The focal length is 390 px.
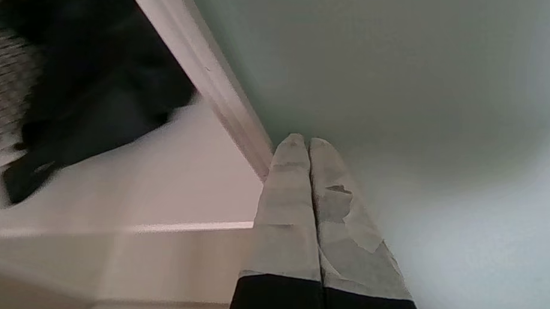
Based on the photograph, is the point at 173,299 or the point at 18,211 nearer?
the point at 18,211

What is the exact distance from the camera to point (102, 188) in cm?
52.6

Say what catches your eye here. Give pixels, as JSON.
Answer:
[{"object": "sliding wardrobe door", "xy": [453, 131]}]

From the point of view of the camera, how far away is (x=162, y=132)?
54.6cm

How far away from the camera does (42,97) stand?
56.5cm

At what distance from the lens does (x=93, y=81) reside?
0.53 m

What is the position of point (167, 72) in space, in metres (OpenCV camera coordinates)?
(-0.136, -0.103, 0.486)

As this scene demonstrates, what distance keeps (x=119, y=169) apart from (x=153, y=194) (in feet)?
0.26

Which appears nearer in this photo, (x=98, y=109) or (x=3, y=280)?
(x=98, y=109)

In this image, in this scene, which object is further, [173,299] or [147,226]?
[173,299]

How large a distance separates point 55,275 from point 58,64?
0.49 meters

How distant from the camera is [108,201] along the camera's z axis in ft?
1.68

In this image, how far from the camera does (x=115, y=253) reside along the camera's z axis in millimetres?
999

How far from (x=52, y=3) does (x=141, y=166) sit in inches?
13.96

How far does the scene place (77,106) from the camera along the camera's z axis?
51.7 cm

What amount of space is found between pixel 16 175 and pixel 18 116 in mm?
180

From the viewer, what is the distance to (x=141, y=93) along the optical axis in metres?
0.47

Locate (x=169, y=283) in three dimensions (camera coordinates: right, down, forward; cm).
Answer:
(-25.5, 31.1, 91.4)
